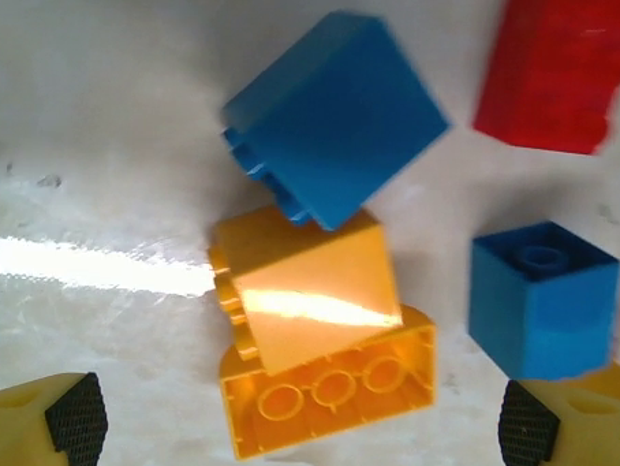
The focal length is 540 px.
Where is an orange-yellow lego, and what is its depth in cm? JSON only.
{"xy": [381, 379], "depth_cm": 16.3}
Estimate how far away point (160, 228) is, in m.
0.15
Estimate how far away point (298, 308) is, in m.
0.13
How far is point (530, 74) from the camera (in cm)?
13.9
